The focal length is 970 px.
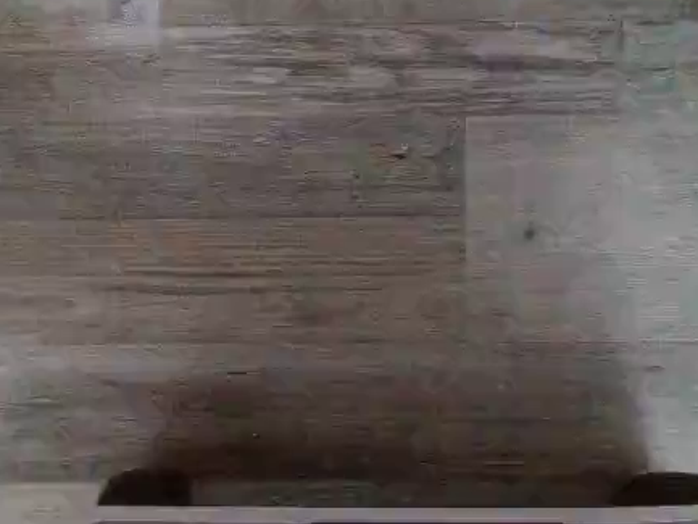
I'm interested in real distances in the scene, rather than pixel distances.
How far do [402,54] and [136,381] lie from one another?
1.127 ft

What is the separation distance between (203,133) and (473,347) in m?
0.28

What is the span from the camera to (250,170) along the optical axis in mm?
787

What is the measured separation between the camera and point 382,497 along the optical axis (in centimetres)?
79.7

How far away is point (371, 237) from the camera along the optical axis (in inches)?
31.12

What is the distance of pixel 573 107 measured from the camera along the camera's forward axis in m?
0.79

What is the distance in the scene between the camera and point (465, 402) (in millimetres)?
796

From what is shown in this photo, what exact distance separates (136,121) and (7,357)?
219 millimetres

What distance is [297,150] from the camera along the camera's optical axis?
78.7cm

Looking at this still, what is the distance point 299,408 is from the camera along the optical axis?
2.604ft

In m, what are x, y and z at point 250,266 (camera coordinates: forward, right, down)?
(0.789, -0.080, 0.004)

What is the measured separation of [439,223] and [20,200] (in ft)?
1.12

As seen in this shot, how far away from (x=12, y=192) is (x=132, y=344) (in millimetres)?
158

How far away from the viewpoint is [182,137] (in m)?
0.79

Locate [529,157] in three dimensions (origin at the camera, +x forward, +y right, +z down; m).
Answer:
(0.791, 0.146, -0.085)

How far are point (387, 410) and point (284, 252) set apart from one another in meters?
0.15

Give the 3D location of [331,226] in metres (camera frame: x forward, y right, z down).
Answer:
(0.790, -0.014, -0.029)

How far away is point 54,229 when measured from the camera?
785 mm
